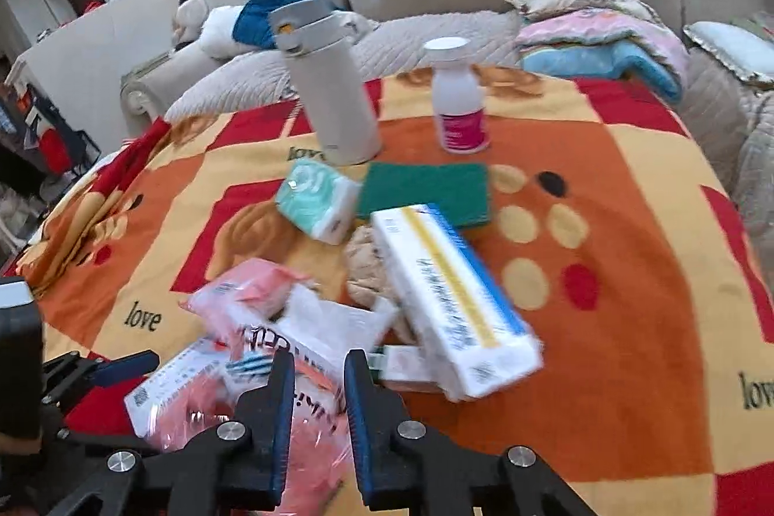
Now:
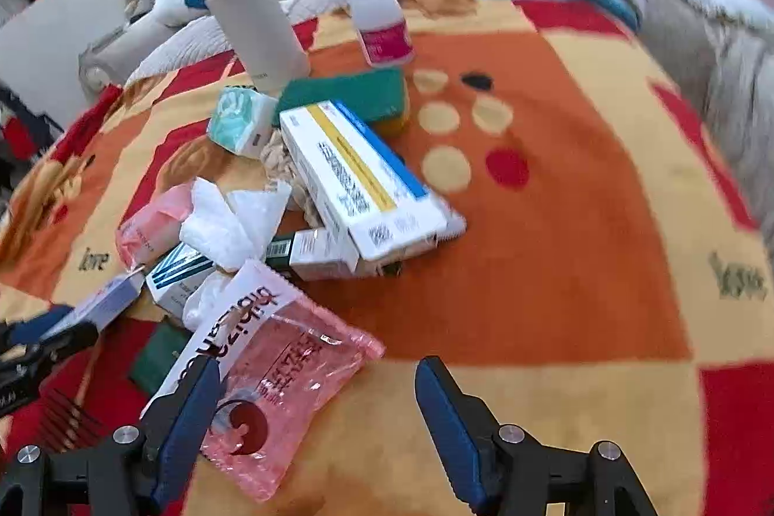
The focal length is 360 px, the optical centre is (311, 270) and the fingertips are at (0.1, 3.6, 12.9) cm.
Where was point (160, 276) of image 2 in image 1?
[239, 366]
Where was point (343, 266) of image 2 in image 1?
[436, 388]
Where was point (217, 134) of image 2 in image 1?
[290, 210]
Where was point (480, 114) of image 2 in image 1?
[556, 224]
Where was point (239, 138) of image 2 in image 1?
[317, 221]
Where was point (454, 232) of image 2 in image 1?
[541, 363]
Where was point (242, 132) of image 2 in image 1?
[321, 215]
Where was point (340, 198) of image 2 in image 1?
[444, 328]
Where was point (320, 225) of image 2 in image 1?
[413, 343]
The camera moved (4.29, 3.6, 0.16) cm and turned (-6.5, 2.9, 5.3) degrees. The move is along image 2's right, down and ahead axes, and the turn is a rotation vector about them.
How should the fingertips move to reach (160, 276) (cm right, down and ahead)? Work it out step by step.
Match in image 1: (239, 366)
Lens distortion: too large to triangulate
Depth ~ 20.8 cm
Right of the camera ~ -9.3 cm
Down from the camera ~ 0.3 cm
Offset = (right, down, depth) - fingertips = (-9.3, 0.3, 20.8) - (0.1, 3.6, 12.9) = (-9.4, -3.3, 7.9) cm
Is that point where the fingertips would close? no
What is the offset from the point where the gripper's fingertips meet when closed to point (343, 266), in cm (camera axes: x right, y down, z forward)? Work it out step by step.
Match in image 1: (436, 388)
Lens distortion: too large to triangulate
Depth ~ 17.8 cm
Right of the camera = (x - centre x) * depth / focal length = (343 - 311) * 17.8 / 360 = 1.6 cm
Down from the camera = (y - centre y) * depth / focal length = (266 - 270) * 17.8 / 360 = -0.2 cm
Offset = (right, down, depth) - fingertips = (1.6, -0.2, 17.8) - (0.1, 3.6, 12.9) = (1.5, -3.8, 4.9) cm
Is that point where the fingertips would close? no
